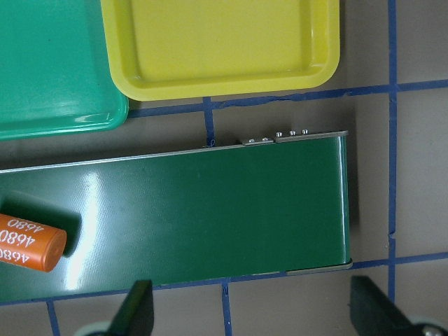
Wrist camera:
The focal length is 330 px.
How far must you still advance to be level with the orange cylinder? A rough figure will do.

7 in.

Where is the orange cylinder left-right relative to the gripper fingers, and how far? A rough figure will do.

8 in left.

